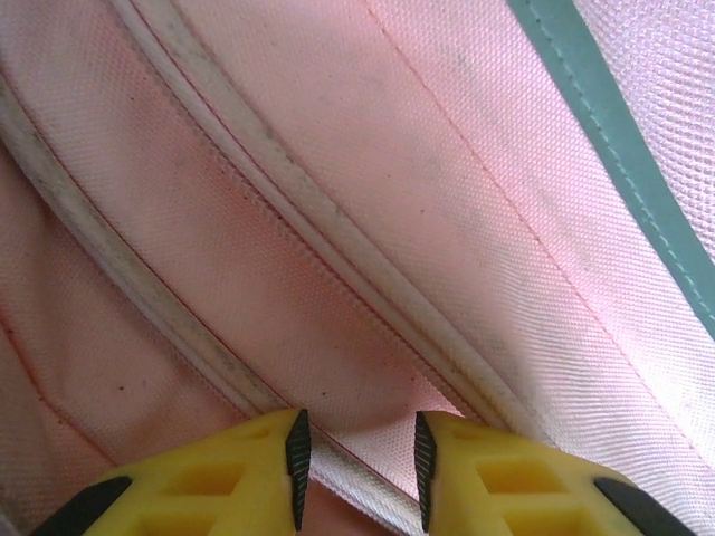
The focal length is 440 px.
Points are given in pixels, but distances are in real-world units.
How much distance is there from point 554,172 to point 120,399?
0.10m

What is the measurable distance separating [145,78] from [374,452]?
0.286 ft

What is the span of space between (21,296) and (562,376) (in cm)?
11.3

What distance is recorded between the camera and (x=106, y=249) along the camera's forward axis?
3.33 inches

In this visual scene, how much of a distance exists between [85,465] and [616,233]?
0.395 feet

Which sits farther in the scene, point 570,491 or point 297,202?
point 297,202

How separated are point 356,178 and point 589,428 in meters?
0.08

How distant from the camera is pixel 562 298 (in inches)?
3.79

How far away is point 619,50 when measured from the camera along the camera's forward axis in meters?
0.09

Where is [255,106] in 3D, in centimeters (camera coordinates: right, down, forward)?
(-1.8, -3.0, 8.0)

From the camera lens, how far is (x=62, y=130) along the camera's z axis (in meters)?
0.08

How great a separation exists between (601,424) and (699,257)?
0.143 ft

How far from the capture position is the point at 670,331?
103 mm

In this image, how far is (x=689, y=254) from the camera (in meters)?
0.10

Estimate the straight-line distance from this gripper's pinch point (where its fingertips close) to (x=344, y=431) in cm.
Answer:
0.4

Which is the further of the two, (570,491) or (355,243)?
(355,243)

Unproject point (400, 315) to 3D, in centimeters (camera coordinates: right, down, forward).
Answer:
(0.9, 0.9, 9.0)

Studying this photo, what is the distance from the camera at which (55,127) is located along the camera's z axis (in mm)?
79

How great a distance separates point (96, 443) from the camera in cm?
8.7

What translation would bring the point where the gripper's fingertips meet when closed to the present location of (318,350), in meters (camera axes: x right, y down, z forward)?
(-0.009, -0.017, 0.001)

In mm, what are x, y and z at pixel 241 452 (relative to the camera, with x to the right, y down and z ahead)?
(-18, 30, 72)

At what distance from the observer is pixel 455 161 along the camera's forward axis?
0.09m

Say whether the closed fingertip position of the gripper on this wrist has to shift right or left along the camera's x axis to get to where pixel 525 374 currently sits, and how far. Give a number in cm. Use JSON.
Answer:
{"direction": "right", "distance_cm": 3.5}

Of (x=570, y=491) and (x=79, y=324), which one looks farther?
(x=79, y=324)
